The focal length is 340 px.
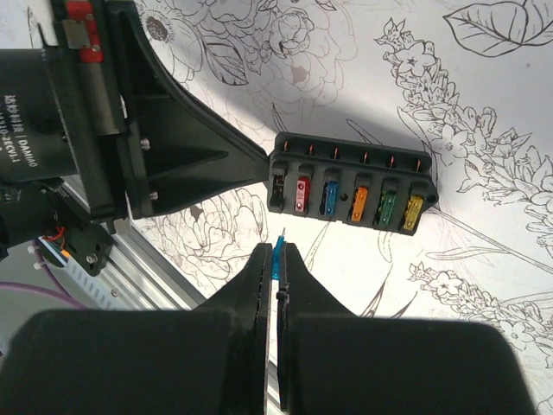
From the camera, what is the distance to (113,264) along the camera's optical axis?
1.320 ft

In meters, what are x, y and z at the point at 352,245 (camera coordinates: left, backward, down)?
(-0.054, -0.253, 0.027)

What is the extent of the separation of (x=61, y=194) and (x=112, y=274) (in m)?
0.11

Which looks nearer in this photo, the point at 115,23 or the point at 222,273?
the point at 115,23

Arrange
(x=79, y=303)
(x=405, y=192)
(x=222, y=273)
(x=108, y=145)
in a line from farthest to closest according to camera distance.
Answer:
(x=79, y=303) → (x=222, y=273) → (x=405, y=192) → (x=108, y=145)

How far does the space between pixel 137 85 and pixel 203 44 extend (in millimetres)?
130

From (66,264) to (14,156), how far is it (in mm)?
363

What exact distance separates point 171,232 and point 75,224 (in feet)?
0.46

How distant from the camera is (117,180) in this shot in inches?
6.31

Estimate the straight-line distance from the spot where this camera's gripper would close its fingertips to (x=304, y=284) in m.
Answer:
0.06

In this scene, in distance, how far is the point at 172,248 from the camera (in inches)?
13.64

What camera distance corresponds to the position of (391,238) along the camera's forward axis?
237mm

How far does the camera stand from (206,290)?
0.34m

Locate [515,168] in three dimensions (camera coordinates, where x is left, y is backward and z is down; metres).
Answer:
(-0.134, -0.191, -0.023)

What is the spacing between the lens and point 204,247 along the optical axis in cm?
32.5

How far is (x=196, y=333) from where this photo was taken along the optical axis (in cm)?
3.3

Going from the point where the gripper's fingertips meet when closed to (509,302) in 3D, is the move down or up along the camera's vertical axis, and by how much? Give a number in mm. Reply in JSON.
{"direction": "down", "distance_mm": 41}

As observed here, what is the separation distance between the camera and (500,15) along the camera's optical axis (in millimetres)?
173

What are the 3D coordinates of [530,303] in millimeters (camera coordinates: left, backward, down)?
(-157, -210, 58)

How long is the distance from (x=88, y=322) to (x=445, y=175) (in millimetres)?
216

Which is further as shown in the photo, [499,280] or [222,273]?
[222,273]

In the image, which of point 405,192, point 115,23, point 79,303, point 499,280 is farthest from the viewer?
point 79,303

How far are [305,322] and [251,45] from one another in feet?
0.79

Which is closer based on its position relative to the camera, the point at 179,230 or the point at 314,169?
the point at 314,169

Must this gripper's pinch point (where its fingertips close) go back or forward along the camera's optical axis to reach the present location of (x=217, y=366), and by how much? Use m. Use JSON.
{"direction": "back", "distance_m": 0.115}

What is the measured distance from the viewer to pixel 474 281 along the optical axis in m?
0.22

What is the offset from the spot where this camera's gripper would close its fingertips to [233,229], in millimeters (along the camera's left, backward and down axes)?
(35, -152, 0)
